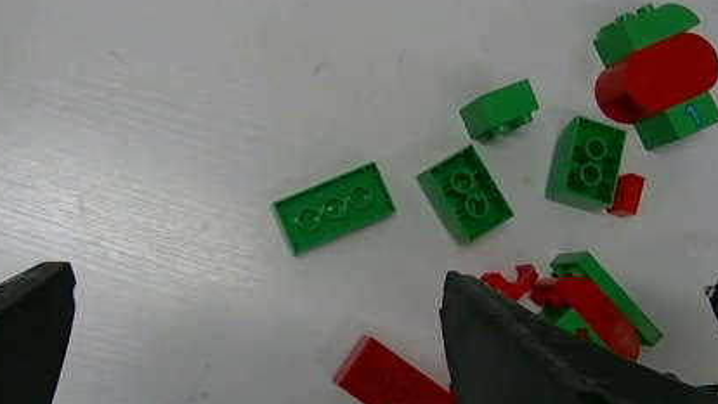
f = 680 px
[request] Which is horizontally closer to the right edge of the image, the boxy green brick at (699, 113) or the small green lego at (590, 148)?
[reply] The boxy green brick.
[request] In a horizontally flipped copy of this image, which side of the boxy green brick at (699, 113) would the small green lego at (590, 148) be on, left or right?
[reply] Right.
